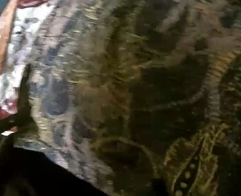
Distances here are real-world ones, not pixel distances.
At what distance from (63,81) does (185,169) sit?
0.538ft

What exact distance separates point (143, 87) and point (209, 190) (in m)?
0.070

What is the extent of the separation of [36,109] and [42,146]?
0.054 m

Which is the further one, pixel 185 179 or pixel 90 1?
pixel 90 1

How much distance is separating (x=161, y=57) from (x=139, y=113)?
0.115ft

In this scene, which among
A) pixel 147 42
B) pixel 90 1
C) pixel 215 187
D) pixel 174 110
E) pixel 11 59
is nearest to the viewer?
pixel 215 187

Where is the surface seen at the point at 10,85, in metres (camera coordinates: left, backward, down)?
(0.318, -0.584, -0.045)

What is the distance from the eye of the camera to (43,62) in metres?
0.303

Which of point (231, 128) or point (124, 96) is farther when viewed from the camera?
point (124, 96)

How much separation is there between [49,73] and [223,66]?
222 mm

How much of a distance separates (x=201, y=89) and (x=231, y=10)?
0.138ft

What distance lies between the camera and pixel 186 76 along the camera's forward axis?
10.8 centimetres

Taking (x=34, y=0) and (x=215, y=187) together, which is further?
(x=34, y=0)

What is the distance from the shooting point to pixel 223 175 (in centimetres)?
8.3

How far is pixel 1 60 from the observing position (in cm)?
59.2

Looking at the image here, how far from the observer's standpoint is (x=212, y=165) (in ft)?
0.284

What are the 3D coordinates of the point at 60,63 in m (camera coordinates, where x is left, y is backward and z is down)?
(0.068, -0.244, -0.039)

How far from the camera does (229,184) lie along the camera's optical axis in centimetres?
8.3

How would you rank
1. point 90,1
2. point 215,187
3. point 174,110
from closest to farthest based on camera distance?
point 215,187, point 174,110, point 90,1

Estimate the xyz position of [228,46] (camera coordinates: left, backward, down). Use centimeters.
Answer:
(-4.8, -9.2, -2.5)

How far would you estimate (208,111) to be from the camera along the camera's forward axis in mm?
96

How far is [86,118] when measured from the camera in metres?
0.182

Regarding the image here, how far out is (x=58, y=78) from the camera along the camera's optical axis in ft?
0.781
